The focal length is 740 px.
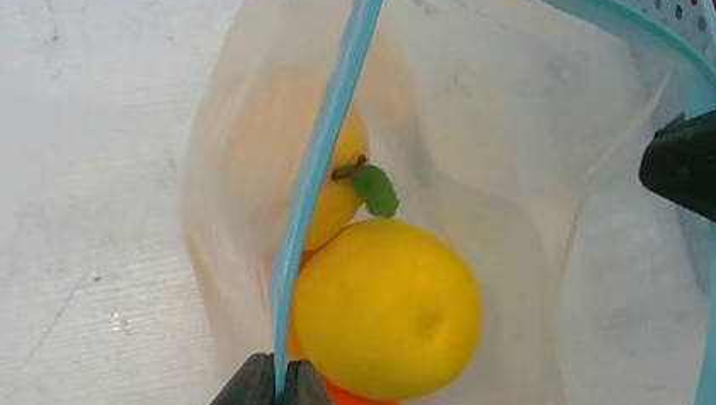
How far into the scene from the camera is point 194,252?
1.316 feet

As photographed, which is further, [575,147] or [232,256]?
[575,147]

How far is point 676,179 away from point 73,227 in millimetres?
331

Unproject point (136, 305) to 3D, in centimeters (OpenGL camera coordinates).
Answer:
(-12.4, -5.7, -40.0)

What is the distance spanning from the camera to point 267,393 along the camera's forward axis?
0.118 metres

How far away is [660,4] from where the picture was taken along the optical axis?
0.433 m

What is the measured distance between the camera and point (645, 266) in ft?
1.437

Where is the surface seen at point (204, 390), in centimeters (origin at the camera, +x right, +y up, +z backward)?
(-8.4, -10.3, -39.3)

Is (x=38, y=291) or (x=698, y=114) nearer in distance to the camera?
(x=698, y=114)

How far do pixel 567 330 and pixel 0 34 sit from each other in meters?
0.371

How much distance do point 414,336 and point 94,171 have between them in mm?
232

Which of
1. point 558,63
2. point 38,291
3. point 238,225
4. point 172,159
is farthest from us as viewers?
point 558,63

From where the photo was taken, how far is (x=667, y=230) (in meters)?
0.445

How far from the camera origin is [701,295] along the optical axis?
1.435 feet

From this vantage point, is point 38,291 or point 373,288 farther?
point 38,291

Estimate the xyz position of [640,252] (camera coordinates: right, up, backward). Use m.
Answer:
(0.164, -0.030, -0.440)

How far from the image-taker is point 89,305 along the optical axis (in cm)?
39.8

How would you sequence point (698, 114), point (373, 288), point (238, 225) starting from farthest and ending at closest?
1. point (238, 225)
2. point (373, 288)
3. point (698, 114)

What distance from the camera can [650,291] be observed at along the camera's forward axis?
1.425 feet

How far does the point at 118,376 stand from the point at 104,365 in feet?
0.033

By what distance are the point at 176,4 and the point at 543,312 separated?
0.281m

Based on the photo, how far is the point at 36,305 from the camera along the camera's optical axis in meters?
0.394

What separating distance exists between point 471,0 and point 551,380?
0.739 feet
